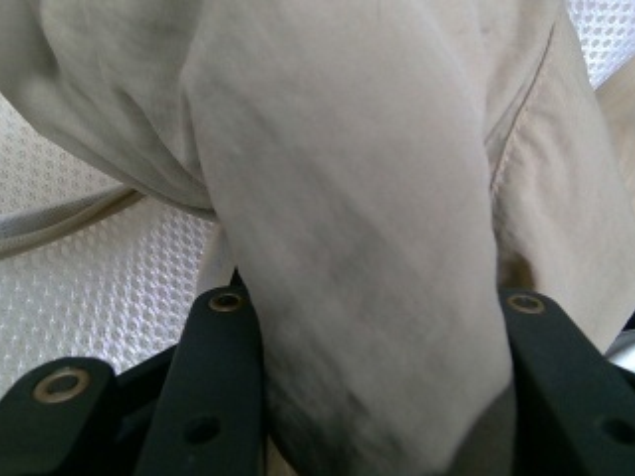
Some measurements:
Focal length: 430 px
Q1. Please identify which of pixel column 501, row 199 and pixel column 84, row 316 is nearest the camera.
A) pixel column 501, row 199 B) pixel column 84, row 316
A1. A

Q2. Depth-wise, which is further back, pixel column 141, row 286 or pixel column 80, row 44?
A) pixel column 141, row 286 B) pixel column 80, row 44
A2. A

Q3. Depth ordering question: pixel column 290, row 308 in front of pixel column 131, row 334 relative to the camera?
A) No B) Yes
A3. B

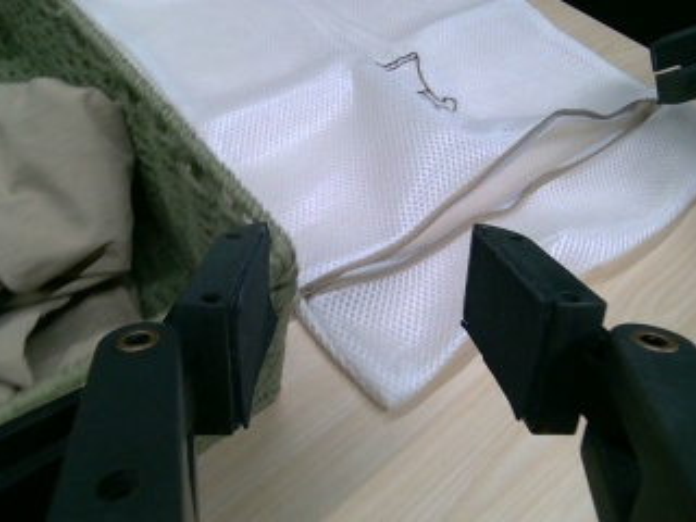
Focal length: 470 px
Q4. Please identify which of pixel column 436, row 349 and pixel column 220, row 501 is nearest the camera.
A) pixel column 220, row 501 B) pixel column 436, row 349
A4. A

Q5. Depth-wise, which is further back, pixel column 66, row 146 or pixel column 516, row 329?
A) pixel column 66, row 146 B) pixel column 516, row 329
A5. A

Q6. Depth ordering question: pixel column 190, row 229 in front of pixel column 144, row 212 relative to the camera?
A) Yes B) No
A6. A

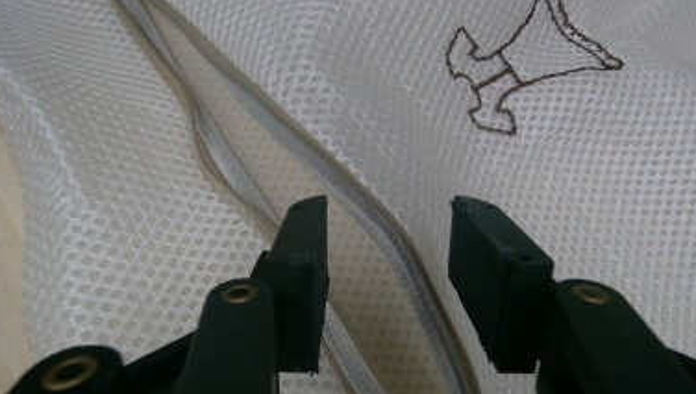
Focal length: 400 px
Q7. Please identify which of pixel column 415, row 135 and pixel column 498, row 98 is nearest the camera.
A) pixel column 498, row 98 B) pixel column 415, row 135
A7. B

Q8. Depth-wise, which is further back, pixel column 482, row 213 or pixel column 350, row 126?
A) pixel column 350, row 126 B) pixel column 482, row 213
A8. A

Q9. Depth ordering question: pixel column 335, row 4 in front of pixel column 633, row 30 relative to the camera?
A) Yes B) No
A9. A

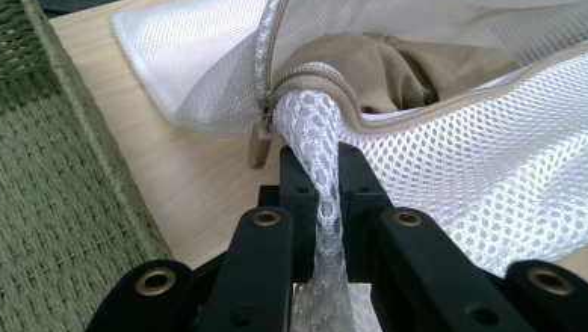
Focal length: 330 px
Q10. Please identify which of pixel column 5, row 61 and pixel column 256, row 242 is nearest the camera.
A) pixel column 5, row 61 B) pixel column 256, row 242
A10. B

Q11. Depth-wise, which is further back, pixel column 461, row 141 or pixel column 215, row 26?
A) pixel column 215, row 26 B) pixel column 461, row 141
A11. A

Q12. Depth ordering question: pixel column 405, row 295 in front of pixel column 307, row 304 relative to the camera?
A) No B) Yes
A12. B

